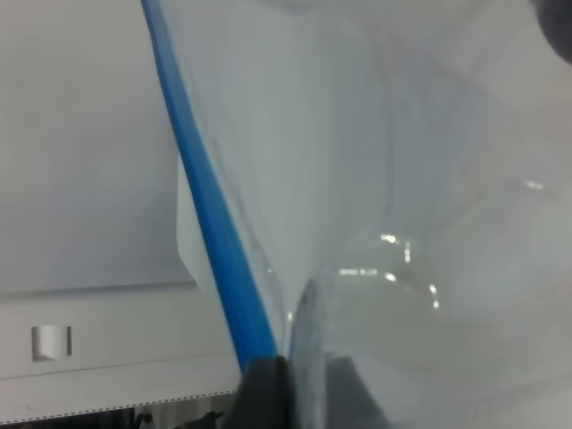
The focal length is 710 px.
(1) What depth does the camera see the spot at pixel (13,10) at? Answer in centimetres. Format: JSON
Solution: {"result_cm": 72.0}
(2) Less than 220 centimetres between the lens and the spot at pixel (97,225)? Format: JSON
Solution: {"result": true}
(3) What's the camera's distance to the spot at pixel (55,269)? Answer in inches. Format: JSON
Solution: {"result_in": 36.4}
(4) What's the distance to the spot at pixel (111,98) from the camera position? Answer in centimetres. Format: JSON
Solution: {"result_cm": 80.7}
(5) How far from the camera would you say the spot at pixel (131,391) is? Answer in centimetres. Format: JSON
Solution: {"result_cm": 157.5}
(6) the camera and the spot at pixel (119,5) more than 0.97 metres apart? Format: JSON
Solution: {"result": false}
